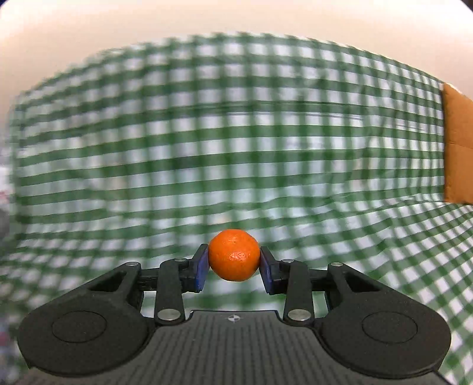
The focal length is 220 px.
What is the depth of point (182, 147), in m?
0.48
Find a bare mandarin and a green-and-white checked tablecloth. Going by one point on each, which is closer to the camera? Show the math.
Bare mandarin: pixel (234, 255), depth ≈ 12.5 cm
Green-and-white checked tablecloth: pixel (236, 133), depth ≈ 48.3 cm
Compare the depths: 12.5 < 48.3
Closer: bare mandarin
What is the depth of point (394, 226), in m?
0.41
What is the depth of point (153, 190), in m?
0.50
